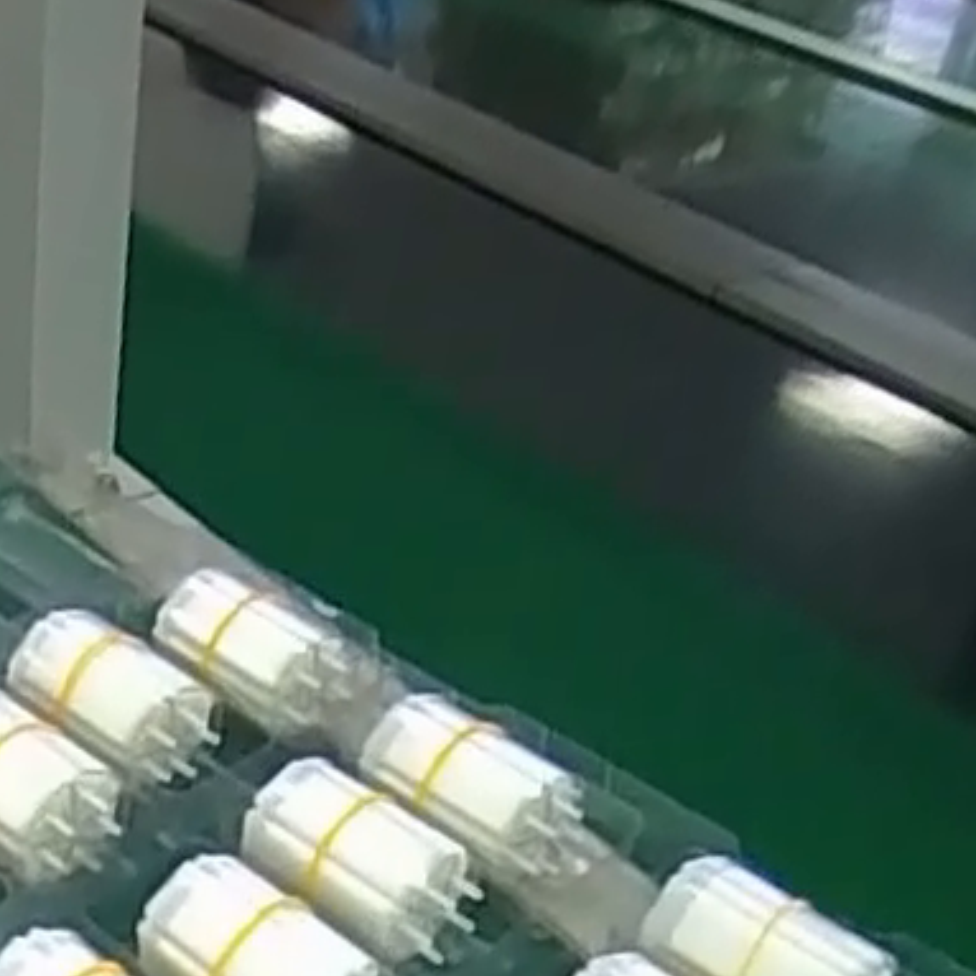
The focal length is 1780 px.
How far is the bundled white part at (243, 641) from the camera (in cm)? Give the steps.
Endpoints: (169, 591), (334, 703)
True size ≈ 6.4 cm
Size in pixels = √((334 - 169)² + (703 - 591)²) = 199 px
Distance = focal length · true size / size in pixels = 1780 · 6.4 / 199 = 57.2 cm
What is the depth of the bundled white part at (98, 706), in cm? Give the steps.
Endpoints: (24, 632), (200, 761)
True size ≈ 6.6 cm
Size in pixels = √((200 - 24)² + (761 - 632)²) = 218 px
Distance = focal length · true size / size in pixels = 1780 · 6.6 / 218 = 53.9 cm
